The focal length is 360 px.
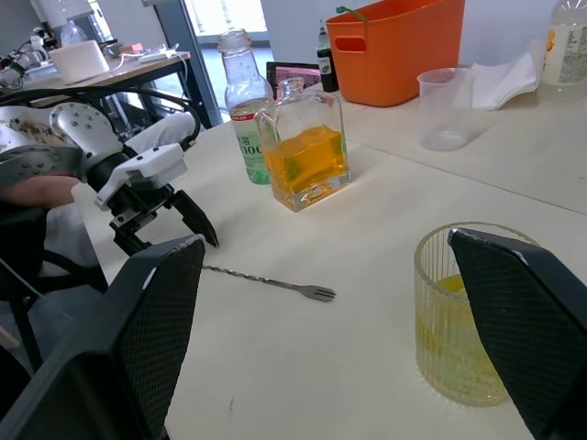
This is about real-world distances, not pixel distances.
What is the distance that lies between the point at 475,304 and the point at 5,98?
1.432 feet

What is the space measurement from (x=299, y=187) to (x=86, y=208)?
349 mm

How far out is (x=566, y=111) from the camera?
518 mm

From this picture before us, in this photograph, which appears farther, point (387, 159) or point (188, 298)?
point (387, 159)

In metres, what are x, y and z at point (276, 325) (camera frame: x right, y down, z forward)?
(-0.015, 0.092, 0.304)

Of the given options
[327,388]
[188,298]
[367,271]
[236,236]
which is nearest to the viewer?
[188,298]

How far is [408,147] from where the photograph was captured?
1.688ft

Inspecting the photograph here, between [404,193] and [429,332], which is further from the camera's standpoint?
[404,193]

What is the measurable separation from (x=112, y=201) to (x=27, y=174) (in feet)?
0.24

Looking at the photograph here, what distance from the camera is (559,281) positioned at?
6.6cm

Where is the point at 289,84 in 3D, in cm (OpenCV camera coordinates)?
(-0.5, -14.6, 39.3)

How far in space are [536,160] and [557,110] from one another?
0.17 m

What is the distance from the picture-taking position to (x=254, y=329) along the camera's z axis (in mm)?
305

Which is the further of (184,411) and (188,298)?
(184,411)

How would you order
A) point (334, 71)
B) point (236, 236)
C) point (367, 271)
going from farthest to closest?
point (334, 71), point (236, 236), point (367, 271)

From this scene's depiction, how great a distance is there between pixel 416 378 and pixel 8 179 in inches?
14.63

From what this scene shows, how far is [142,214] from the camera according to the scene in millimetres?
355

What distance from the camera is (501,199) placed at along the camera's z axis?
0.38m

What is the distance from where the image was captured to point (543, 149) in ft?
1.45

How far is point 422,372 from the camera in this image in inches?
9.44

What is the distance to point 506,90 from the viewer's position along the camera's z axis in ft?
1.75

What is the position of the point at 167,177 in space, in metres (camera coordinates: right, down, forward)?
(-0.116, -0.037, 0.327)

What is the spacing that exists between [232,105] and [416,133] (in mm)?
281
